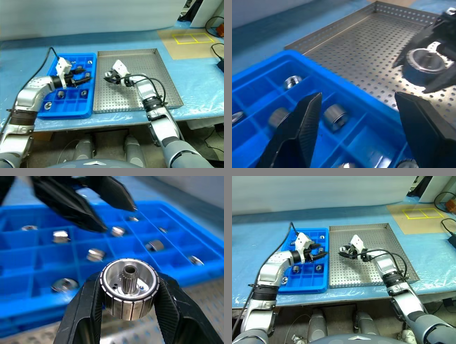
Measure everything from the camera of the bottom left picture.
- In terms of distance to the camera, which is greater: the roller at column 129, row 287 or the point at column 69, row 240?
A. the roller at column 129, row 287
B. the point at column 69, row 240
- B.
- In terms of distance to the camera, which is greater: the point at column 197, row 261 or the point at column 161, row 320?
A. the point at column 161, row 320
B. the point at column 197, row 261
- B.
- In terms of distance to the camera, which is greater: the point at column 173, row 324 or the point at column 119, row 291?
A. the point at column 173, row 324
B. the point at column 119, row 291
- B.
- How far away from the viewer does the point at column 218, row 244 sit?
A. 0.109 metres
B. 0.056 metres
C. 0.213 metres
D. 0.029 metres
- C.
